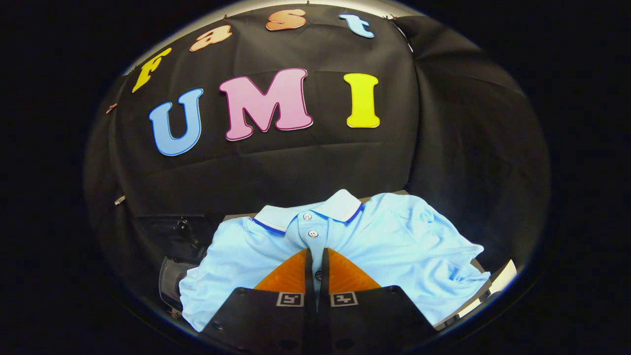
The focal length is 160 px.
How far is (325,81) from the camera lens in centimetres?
53.0

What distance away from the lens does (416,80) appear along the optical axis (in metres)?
0.543

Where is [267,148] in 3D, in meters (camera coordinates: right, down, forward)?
(-0.213, -0.166, 0.622)

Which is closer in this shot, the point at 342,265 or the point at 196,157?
the point at 342,265

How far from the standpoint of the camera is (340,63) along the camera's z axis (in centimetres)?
49.4

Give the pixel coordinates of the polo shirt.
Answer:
(394, 247)

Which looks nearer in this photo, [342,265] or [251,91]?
[342,265]

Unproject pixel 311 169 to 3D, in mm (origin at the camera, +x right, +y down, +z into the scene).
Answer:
(-34, -72, 706)

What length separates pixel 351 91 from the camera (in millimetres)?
569

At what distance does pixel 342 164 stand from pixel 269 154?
0.325 metres

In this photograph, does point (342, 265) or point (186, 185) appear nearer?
point (342, 265)

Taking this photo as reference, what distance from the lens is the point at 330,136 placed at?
2.138ft

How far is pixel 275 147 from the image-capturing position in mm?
628

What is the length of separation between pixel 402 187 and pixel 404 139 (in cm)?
31.7

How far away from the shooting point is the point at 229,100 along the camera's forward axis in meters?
0.489

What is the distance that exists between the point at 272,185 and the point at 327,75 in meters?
0.599

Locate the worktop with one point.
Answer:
(497, 281)

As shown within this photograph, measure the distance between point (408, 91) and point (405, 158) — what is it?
0.411m

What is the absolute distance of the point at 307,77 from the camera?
512mm
